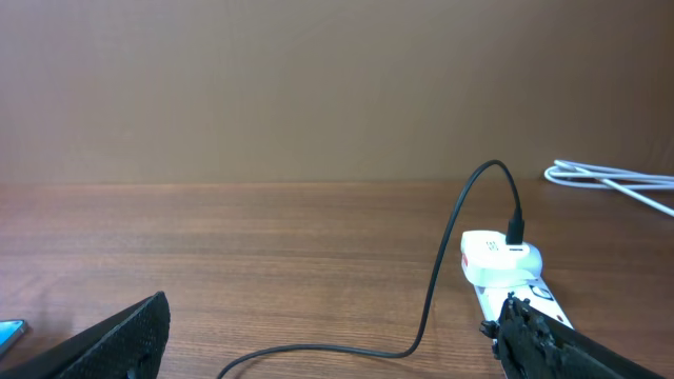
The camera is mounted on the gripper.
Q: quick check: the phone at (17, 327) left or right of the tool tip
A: left
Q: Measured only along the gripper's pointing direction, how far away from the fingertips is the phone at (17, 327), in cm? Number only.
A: 17.4
